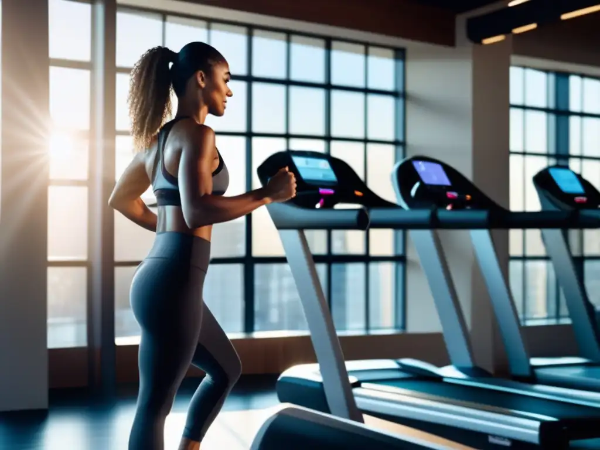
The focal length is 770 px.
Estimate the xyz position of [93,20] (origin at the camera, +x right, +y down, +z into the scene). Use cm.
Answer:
(-138, -136, 513)

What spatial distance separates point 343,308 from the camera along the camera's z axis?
653 centimetres

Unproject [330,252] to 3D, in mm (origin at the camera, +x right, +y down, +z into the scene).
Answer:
(258, 233, 6449)

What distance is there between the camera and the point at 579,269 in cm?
753

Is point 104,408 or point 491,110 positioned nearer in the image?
point 104,408

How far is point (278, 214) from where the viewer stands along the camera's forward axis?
3373mm

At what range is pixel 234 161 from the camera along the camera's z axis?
6.11 m

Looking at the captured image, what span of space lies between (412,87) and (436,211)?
341cm

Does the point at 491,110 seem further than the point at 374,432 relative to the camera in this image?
Yes

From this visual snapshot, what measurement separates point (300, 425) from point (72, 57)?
13.2ft

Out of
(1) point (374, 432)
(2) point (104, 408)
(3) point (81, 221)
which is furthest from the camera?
(3) point (81, 221)

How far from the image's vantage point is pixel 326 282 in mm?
6422

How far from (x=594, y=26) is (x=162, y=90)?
6.32 metres

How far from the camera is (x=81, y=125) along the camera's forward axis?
550cm

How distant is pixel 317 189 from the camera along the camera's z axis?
3.49 meters

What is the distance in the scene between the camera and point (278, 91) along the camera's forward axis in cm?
629

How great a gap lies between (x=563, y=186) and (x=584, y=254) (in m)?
2.62

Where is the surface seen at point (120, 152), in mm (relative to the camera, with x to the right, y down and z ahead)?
(-1332, -537, 5707)

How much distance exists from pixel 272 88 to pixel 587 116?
3478mm

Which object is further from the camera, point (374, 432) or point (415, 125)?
point (415, 125)

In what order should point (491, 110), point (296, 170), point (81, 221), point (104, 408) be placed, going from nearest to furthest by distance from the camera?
point (296, 170), point (104, 408), point (81, 221), point (491, 110)

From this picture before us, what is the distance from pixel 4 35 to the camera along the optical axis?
4.54 m

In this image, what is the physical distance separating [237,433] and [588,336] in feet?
8.66
